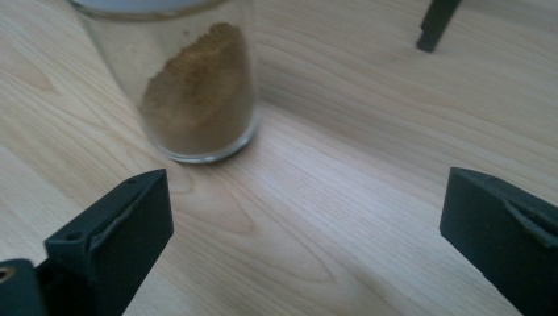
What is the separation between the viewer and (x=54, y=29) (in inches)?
8.27

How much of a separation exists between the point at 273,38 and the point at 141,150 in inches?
4.98

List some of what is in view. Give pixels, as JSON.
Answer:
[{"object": "jar", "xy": [198, 84]}]

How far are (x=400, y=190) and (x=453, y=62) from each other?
0.416 ft

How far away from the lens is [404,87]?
19.6 centimetres

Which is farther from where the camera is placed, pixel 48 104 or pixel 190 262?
pixel 48 104

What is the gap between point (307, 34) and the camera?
0.22 meters

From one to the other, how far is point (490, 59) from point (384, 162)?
0.459 ft

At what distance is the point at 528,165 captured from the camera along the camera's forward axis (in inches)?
6.50

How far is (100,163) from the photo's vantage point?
0.494 feet

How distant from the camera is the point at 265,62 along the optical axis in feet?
0.66

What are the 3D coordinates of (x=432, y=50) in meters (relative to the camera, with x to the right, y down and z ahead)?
(0.117, -0.081, 0.216)

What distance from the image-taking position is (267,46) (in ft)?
0.69

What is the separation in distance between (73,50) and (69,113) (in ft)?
0.20

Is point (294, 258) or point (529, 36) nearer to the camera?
point (294, 258)

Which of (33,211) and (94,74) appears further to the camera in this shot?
(94,74)

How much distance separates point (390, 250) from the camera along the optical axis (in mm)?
134

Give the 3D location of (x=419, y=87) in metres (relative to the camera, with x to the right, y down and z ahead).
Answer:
(0.097, -0.049, 0.197)
